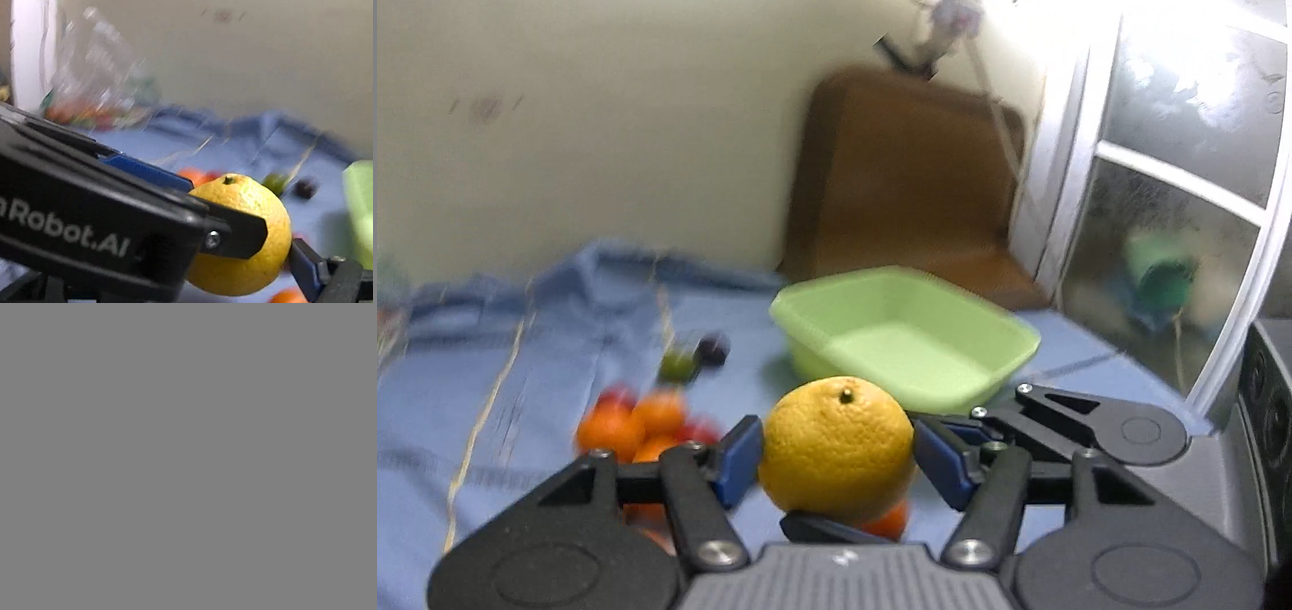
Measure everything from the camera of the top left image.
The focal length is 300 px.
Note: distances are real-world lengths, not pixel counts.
[INFO] distance between pixel column 226, row 76 and pixel column 159, row 81: 6 in.
[INFO] depth at pixel column 300, row 130: 18 in.
[INFO] Euclidean pixel column 110, row 126–pixel column 13, row 88: 17 in.
[INFO] which farther pixel column 226, row 76 or pixel column 159, row 81: Pixel column 159, row 81.
[INFO] depth order pixel column 18, row 22 vs pixel column 199, row 176 - farther: Pixel column 18, row 22.
[INFO] distance pixel column 300, row 130 to pixel column 199, row 176: 10 in.
